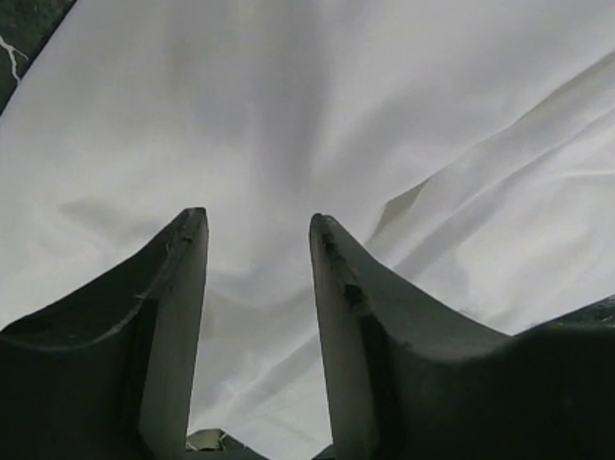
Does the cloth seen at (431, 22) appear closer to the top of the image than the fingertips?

Yes.

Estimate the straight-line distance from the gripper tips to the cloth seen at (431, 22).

About 0.068 m straight-line.

